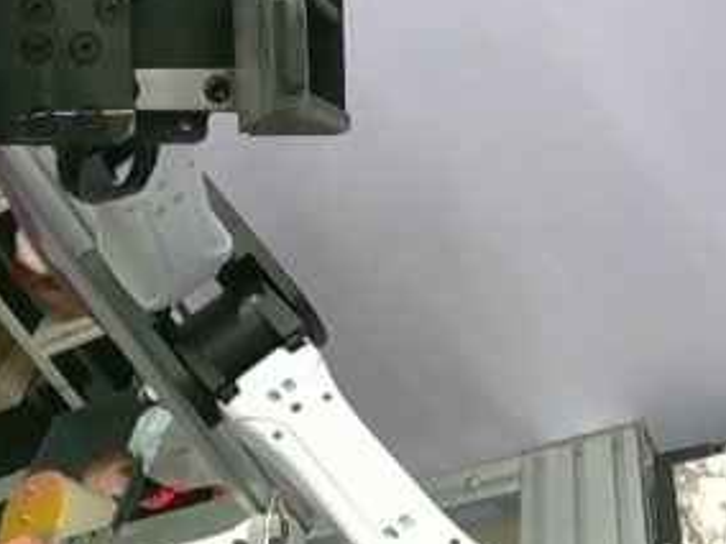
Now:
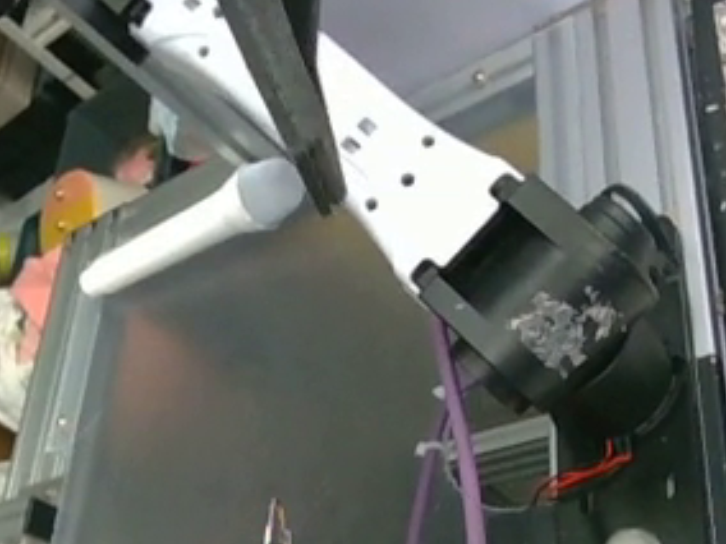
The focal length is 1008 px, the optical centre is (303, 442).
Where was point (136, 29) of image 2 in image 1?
[223, 405]
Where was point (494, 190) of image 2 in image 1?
out of view
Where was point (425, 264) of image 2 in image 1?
out of view
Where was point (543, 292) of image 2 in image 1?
out of view
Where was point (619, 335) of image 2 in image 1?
out of view
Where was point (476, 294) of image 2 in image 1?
out of view
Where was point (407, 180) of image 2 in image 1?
out of view
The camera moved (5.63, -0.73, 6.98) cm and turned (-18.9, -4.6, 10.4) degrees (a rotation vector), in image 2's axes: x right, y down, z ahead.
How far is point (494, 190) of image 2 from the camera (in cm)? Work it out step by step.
Same point in image 1: out of view, so can't triangulate
Depth ≈ 39.8 cm
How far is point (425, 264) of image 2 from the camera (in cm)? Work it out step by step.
Same point in image 1: out of view, so can't triangulate
Depth ≈ 40.7 cm
